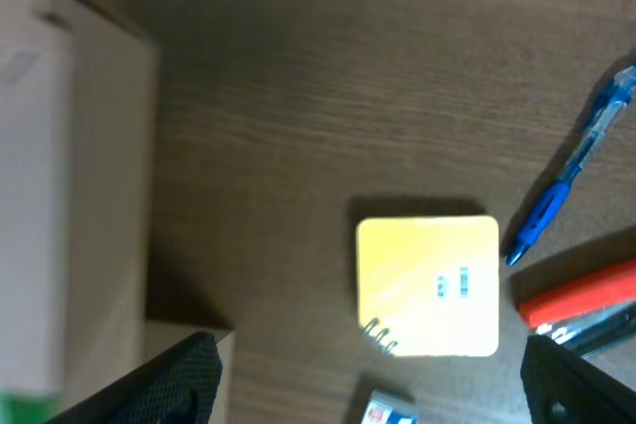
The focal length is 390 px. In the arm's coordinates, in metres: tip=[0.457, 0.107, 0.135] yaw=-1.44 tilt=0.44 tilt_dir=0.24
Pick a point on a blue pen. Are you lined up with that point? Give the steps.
Blue pen: pixel (614, 100)
Spot straight below the gripper: (384, 272)
Offset right in the picture ≈ 0.131 m
Offset up in the picture ≈ 0.100 m
Picture right, in the arm's axes = (cos(yaw), sin(yaw)) = (cos(-1.44), sin(-1.44)) = (0.130, -0.991)
Picture up, in the arm's axes = (-sin(yaw), cos(yaw)) = (0.991, 0.130)
Move = offset right × picture right + offset up × picture up = 0.131 × (0.130, -0.991) + 0.100 × (0.991, 0.130) = (0.116, -0.117) m
Goal = tip + move = (0.457, 0.107) + (0.116, -0.117) = (0.573, -0.010) m
Distance to move = √(0.116² + (-0.117)²) = 0.165 m
Lined up (within 0.02 m)? 0.165 ≥ 0.02, so no
